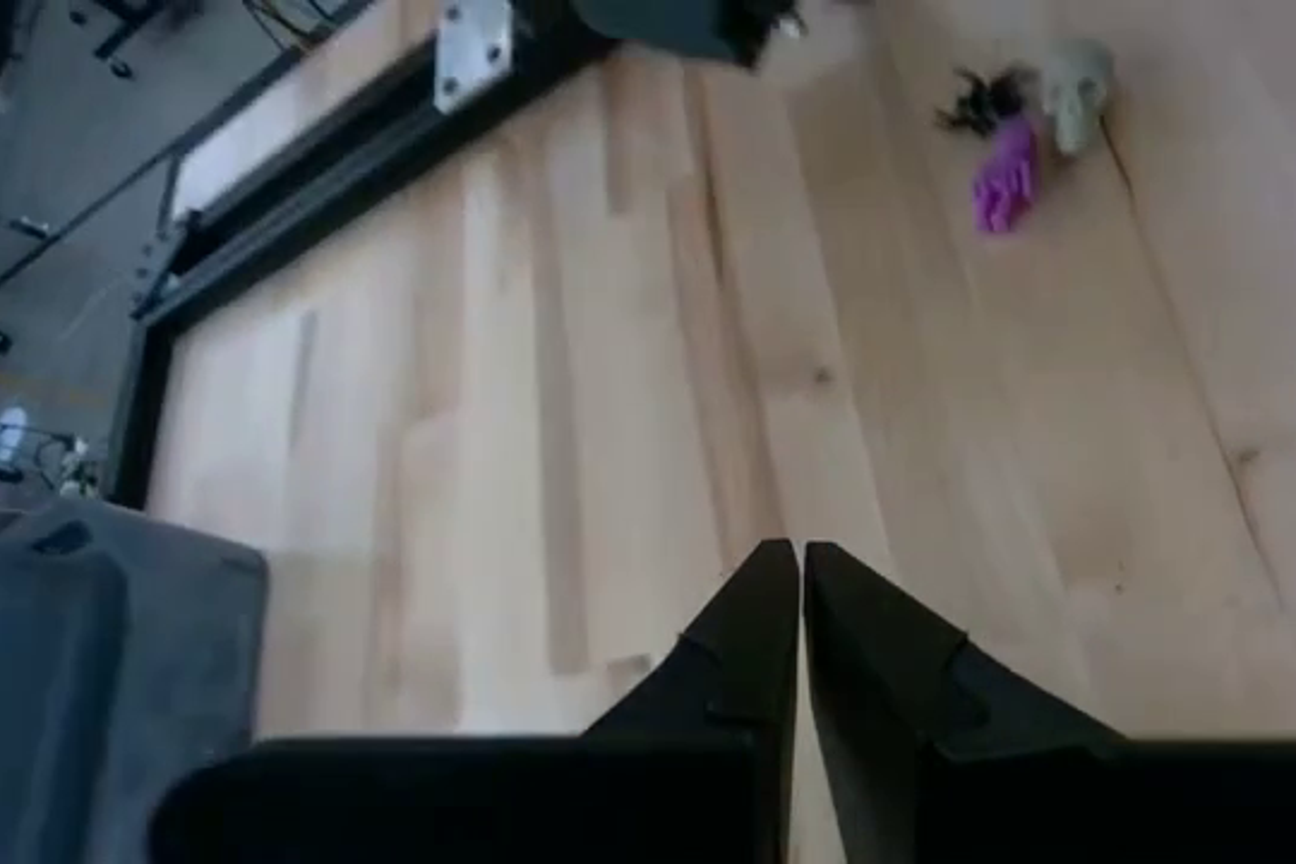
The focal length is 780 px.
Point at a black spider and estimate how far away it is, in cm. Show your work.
Location: (992, 104)
Edge pixels: (956, 102), (1023, 102)
Span in pixels = 1023 - 956 = 67 px
Physical span ≈ 2.1 cm
Distance = focal length × physical span / span in pixels = 780 × 2.1 / 67 = 24.4 cm
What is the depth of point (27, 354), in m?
3.119
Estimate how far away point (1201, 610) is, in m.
0.183
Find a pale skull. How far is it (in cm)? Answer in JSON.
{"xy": [1076, 68], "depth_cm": 22.2}
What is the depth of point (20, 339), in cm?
320.7
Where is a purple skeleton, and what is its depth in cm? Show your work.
Location: (1002, 188)
Edge pixels: (1000, 232), (1008, 120)
Span in pixels = √((1008 - 1000)² + (232 - 120)²) = 112 px
Physical span ≈ 3.6 cm
Distance = focal length × physical span / span in pixels = 780 × 3.6 / 112 = 25.1 cm
